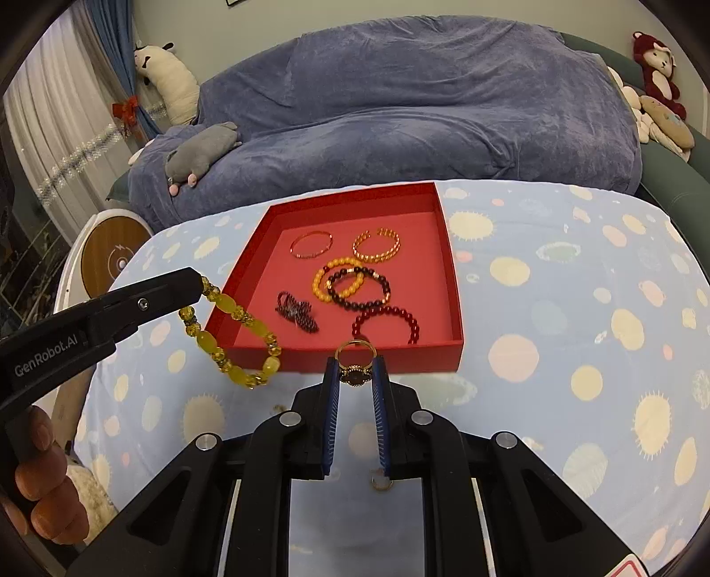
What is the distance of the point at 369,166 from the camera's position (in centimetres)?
79.9

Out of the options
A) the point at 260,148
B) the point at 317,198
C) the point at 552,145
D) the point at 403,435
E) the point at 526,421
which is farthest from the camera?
the point at 260,148

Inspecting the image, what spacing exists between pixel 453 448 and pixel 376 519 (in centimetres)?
15.3

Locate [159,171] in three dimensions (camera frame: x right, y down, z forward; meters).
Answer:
(-0.922, -0.600, 0.944)

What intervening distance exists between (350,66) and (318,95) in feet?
0.664

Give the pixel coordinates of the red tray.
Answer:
(451,286)

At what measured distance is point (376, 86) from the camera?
0.923m

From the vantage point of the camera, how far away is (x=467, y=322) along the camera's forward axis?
9.66 inches

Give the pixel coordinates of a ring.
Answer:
[355,366]

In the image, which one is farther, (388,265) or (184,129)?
(184,129)

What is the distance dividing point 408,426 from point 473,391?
154 mm

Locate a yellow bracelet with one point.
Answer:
(240,329)

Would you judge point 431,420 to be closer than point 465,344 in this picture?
Yes

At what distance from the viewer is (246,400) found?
244mm

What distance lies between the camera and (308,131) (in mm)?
984

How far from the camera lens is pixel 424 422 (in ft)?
0.247

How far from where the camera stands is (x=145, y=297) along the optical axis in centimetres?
9.1

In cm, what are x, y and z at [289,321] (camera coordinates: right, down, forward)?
(-7.4, 2.4, 29.5)

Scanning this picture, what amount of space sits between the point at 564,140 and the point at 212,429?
112.6cm

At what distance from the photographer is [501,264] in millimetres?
279
